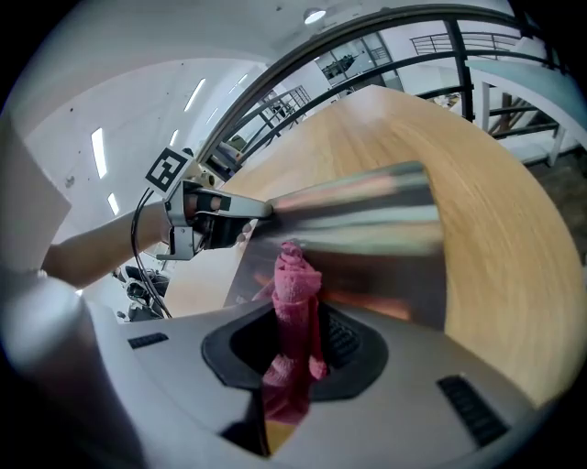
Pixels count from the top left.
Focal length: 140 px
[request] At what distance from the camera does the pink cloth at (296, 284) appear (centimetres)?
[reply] Depth: 7.8 centimetres.
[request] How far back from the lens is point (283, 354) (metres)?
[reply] The camera is 0.083 metres from point (283, 354).
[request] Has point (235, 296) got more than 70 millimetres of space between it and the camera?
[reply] Yes.
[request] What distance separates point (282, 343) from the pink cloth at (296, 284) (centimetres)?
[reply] Around 5.2 centimetres, point to point.
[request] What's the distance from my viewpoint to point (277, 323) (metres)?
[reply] I'd say 0.081 metres.
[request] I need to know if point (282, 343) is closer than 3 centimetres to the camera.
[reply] No.
